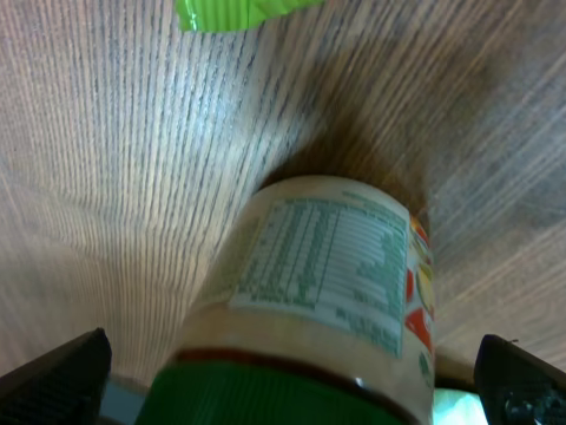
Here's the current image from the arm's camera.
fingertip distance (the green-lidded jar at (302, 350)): 26 mm.
